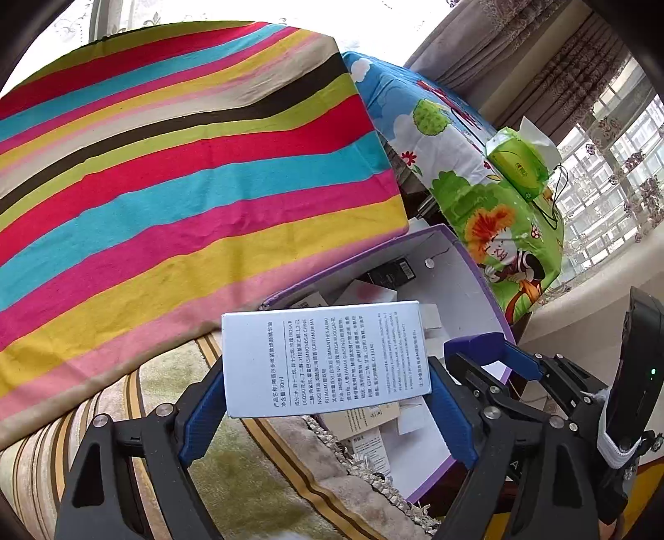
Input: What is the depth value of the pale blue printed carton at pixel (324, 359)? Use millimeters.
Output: Around 93 millimeters.
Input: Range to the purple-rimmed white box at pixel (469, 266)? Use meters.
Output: Around 0.349 meters.
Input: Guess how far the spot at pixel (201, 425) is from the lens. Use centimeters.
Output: Around 7.3 centimeters.
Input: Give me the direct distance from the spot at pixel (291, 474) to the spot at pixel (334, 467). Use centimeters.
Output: Around 3.1 centimeters.
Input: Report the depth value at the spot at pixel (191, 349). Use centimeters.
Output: Around 16.7 centimeters.
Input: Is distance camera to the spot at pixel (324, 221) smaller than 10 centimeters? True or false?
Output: False.
